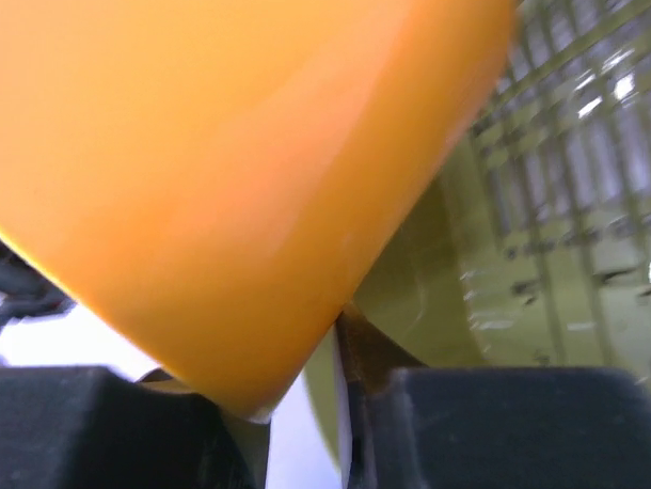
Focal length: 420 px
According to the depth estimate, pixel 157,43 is 6.4 centimetres from the camera.
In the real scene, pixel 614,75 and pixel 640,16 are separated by 2.7 centimetres, point to point.
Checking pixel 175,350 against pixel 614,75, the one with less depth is pixel 175,350.
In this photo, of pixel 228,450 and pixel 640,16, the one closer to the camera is pixel 228,450.
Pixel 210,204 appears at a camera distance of 7.0 centimetres.
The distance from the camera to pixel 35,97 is 6.2 centimetres.
